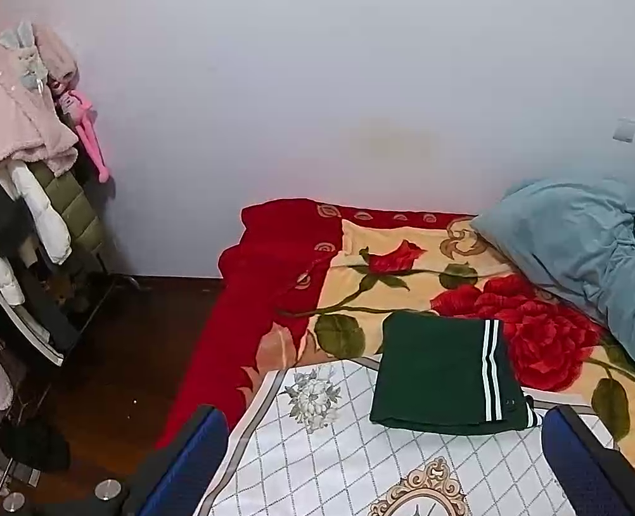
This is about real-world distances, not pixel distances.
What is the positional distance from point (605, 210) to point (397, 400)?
31.18 inches

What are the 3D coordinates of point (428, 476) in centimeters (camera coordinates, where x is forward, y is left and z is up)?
(68.2, -21.8, -45.0)

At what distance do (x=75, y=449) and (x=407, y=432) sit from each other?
140.9 cm

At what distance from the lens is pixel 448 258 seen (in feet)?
3.94

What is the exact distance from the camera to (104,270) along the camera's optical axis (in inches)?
75.17

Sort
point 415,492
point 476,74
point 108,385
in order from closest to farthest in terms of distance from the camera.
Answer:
point 415,492 < point 476,74 < point 108,385

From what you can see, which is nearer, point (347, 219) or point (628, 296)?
point (628, 296)

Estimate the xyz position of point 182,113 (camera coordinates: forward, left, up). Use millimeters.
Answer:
(1338, 526, 549)

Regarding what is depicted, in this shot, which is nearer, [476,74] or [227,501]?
[227,501]

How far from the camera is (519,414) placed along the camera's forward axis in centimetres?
70.9

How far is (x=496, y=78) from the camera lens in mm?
1039

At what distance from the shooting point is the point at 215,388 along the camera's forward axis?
0.90 m

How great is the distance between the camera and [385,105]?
1192mm

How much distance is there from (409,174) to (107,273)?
165.6 cm

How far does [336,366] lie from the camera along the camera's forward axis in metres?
0.93

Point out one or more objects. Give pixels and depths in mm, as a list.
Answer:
- dark green garment (447, 374): 810 mm

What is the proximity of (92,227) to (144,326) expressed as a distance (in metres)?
0.60

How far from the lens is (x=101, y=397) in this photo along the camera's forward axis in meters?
1.46
